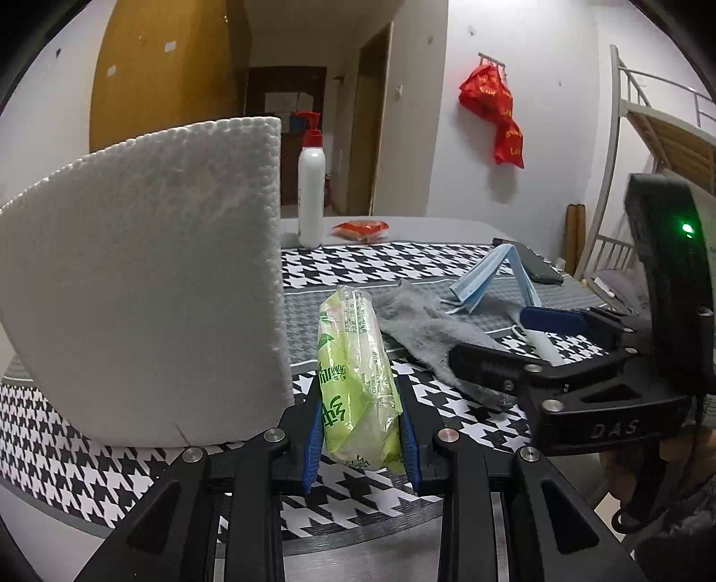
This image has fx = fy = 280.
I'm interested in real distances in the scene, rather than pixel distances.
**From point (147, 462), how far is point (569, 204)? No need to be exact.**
2.58 m.

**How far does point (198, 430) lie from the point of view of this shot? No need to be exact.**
0.12 m.

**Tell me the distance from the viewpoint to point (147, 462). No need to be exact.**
0.12 m.

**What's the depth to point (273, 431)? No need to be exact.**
0.08 m.

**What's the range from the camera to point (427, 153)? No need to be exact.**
1.29 m.

